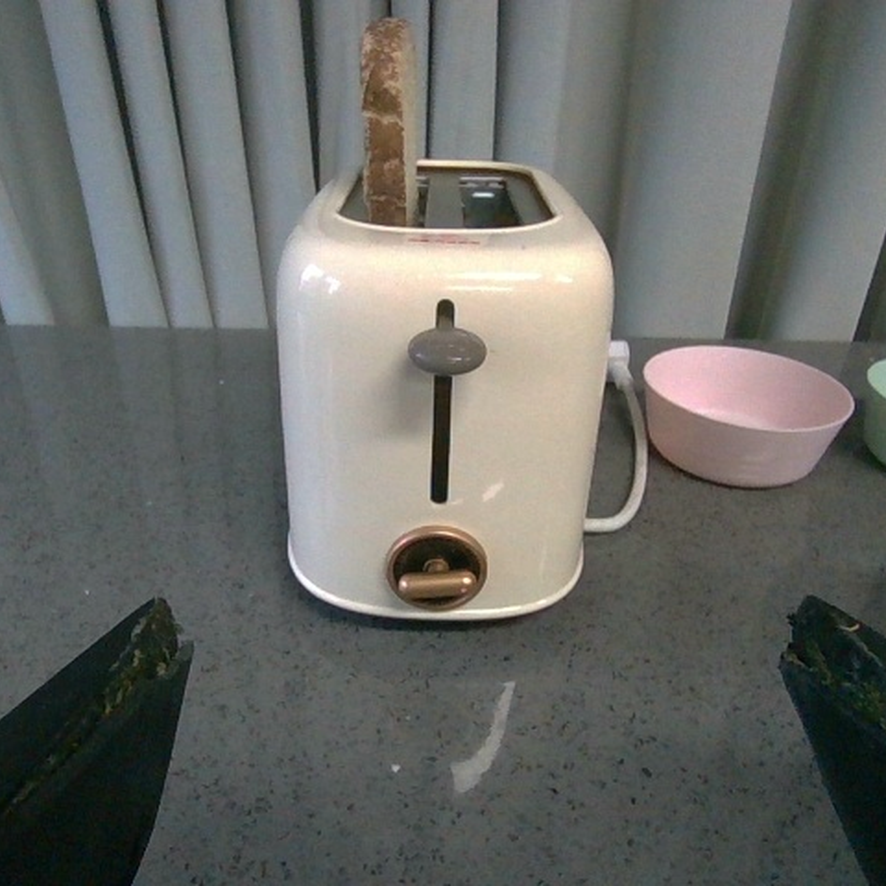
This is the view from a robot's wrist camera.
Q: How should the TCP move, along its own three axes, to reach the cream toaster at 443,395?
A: Right 0.004 m, down 0.037 m, forward 0.146 m.
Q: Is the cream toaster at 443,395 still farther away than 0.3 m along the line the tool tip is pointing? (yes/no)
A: No.
